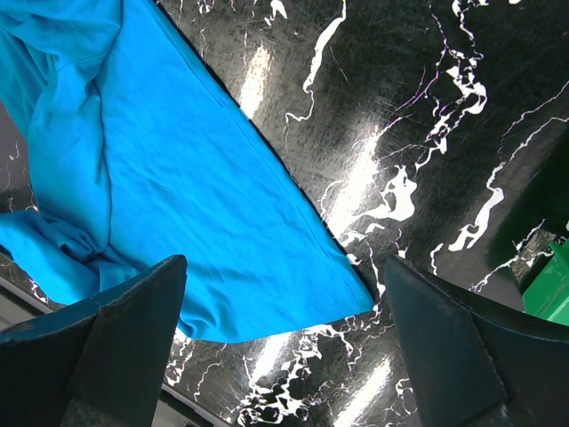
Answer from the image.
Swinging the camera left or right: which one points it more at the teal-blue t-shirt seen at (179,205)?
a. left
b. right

a. left

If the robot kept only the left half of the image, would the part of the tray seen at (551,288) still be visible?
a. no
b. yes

a. no

